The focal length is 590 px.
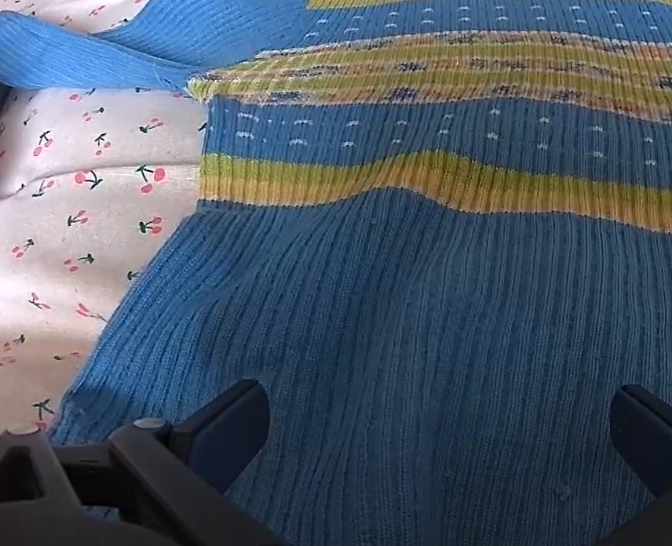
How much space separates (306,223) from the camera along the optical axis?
0.744 feet

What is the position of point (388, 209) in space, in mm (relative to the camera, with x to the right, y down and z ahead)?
(19, -24, 216)

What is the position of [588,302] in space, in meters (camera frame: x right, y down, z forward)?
(0.083, 0.010, 0.181)

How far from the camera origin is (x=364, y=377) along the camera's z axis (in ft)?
0.600

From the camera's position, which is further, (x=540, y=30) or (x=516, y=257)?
(x=540, y=30)

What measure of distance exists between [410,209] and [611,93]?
115 mm

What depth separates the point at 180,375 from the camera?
7.32 inches

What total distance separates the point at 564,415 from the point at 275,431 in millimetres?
88

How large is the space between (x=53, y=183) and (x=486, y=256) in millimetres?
217

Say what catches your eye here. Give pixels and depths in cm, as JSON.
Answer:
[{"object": "blue knit sweater", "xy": [513, 274], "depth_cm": 19.4}]

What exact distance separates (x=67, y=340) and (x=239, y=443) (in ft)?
0.461

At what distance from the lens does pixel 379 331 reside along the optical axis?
0.191 metres

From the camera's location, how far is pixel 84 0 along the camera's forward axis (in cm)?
40.7

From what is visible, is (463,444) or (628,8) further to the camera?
(628,8)

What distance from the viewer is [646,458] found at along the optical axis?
106 mm

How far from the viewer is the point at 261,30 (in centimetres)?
31.4

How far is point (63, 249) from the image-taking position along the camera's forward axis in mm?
243

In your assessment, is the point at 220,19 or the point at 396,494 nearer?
the point at 396,494
